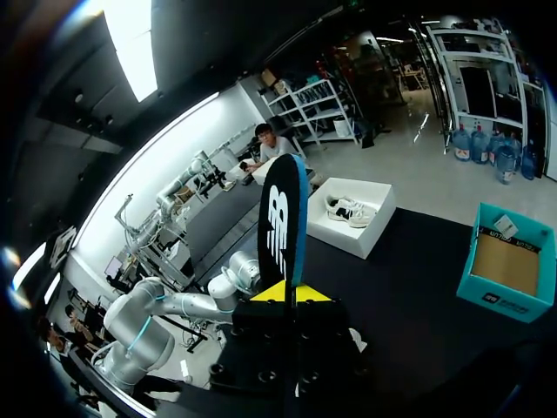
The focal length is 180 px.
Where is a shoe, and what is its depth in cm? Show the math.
Location: (346, 209)
Endpoints: (344, 220), (352, 199)
Size in the image = √((352 − 344)² + (220 − 199)²) = 22 px
Actual size ≈ 10.7 cm
Depth = focal length × actual size / size in the image = 180 × 10.7 / 22 = 87.5 cm
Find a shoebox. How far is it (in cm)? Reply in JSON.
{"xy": [357, 241], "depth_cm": 60.6}
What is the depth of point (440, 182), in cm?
161.3
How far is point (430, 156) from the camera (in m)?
1.99
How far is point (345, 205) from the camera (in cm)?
83.6
